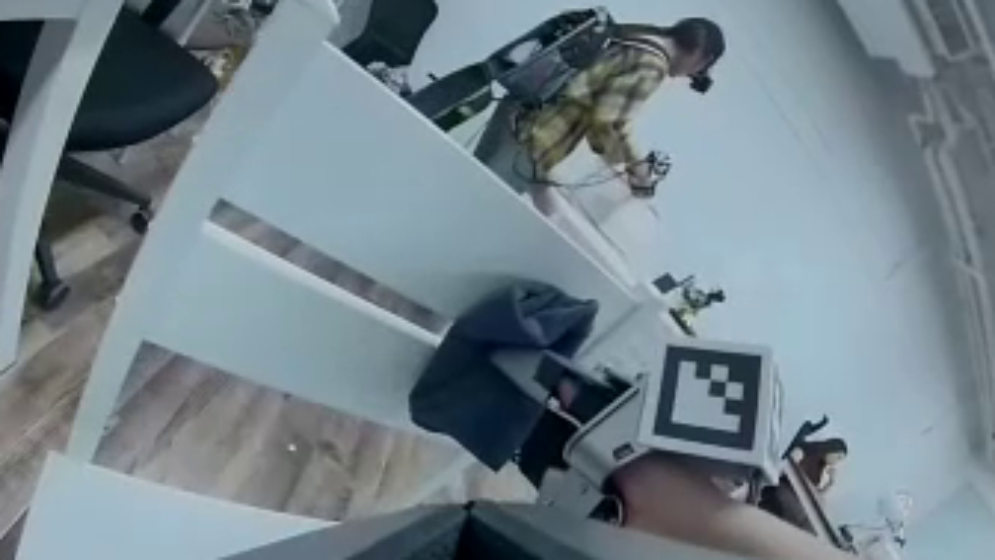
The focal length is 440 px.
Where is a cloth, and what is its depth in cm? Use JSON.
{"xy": [466, 401], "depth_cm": 33.2}
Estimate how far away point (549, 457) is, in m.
0.301
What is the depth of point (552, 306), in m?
0.317
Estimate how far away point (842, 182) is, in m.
2.532
